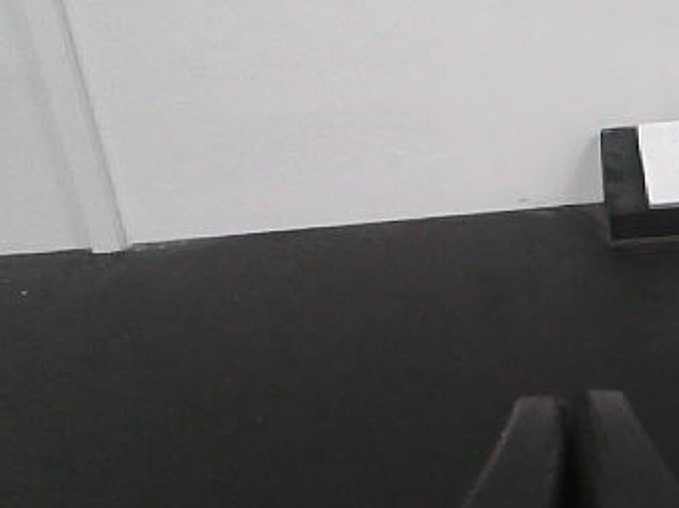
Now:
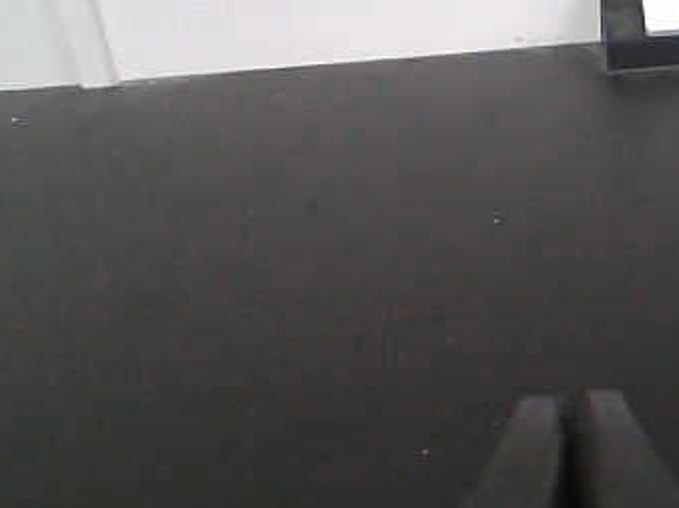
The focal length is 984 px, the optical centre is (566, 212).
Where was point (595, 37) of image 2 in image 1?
[597, 198]
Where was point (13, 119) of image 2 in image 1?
[23, 290]
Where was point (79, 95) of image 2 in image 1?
[89, 260]
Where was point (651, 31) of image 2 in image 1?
[653, 202]
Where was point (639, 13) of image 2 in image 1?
[641, 183]
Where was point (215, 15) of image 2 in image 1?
[226, 180]
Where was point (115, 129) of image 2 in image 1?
[124, 305]
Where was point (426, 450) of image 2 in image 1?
out of view
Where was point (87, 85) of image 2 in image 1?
[97, 249]
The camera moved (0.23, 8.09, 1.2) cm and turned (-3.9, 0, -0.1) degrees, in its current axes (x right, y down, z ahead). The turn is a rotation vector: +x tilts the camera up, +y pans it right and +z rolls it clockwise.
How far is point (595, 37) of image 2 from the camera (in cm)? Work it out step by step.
Same point in image 1: (597, 198)
Lens distortion: small
Corrected for the turn = (597, 198) rotated by (3.9, 0, 0.1) degrees = (597, 131)
Shift in y = 131 - 37 = 94 px
Pixels from centre = 131 - 212 = -81 px
Depth = (focal length × move down - pixels from centre × move ahead) / shift = (984 × 8.09 - (-81) × 1.2) / 94 = (7960.56 - (-97.2)) / 94 = 8057.76 / 94 = 85.7 cm
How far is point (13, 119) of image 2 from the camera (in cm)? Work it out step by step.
Same point in image 1: (23, 290)
Lens distortion: small
Corrected for the turn = (23, 290) rotated by (3.9, 0, 0.1) degrees = (25, 222)
Shift in y = 222 - 119 = 103 px
Pixels from centre = 222 - 212 = 10 px
Depth = (focal length × move down - pixels from centre × move ahead) / shift = (984 × 8.09 - 10 × 1.2) / 103 = (7960.56 - 12) / 103 = 7948.56 / 103 = 77.2 cm
